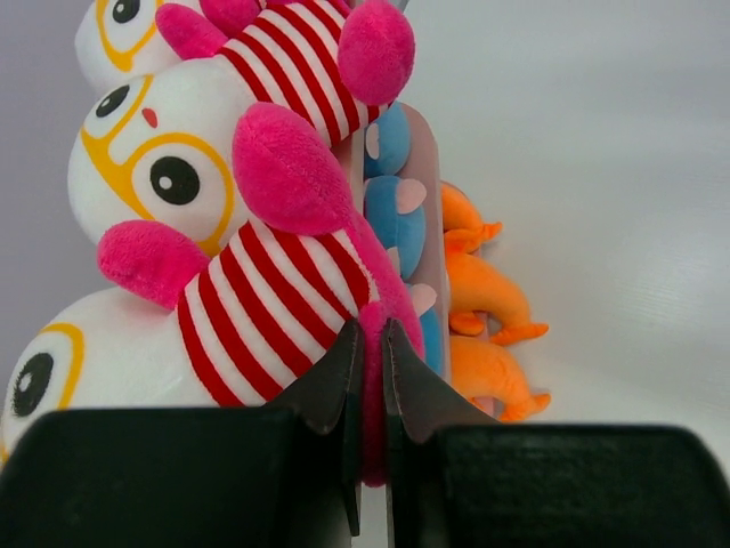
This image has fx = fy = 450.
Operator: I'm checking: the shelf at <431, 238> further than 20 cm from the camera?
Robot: yes
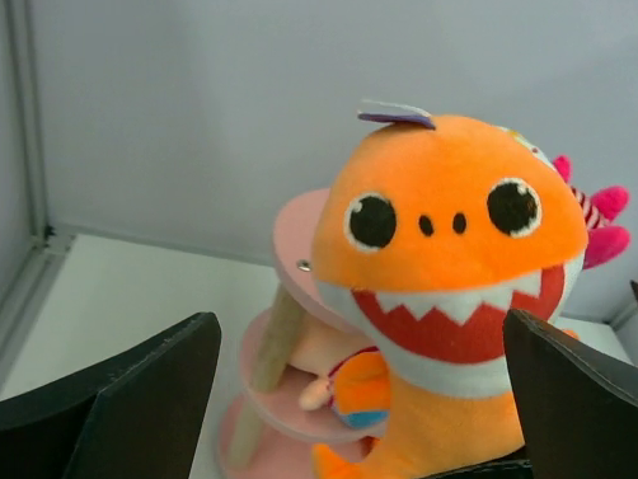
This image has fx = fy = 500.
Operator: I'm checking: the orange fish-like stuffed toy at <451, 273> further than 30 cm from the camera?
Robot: no
